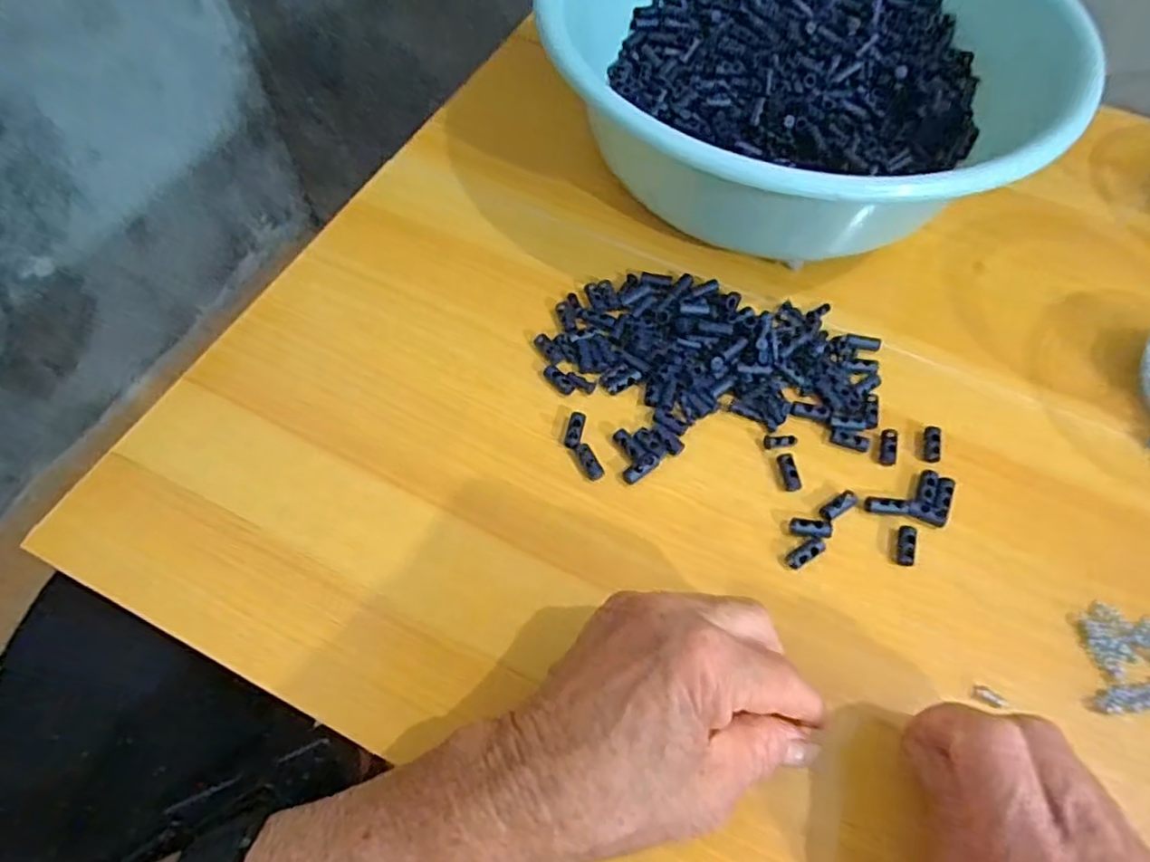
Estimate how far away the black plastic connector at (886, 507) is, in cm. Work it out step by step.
Endpoints: (863, 504), (909, 508)
Real span ~ 2.2 cm
Span in pixels = sqrt((909 - 863)**2 + (508 - 504)**2) = 46 px
Focal length ~ 650 px
Depth = focal length * real span / span in pixels = 650 * 2.2 / 46 = 31.1 cm
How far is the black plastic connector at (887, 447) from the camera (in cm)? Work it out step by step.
Endpoints: (888, 428), (886, 466)
Real span ~ 1.9 cm
Span in pixels = sqrt((888 - 886)**2 + (466 - 428)**2) = 38 px
Depth = focal length * real span / span in pixels = 650 * 1.9 / 38 = 32.5 cm
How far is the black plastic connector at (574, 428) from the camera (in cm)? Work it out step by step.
Endpoints: (579, 411), (570, 449)
Real span ~ 1.9 cm
Span in pixels = sqrt((579 - 570)**2 + (449 - 411)**2) = 39 px
Depth = focal length * real span / span in pixels = 650 * 1.9 / 39 = 31.7 cm
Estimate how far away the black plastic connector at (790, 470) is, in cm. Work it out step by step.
Endpoints: (782, 453), (794, 491)
Real span ~ 2.0 cm
Span in pixels = sqrt((794 - 782)**2 + (491 - 453)**2) = 40 px
Depth = focal length * real span / span in pixels = 650 * 2.0 / 40 = 32.5 cm
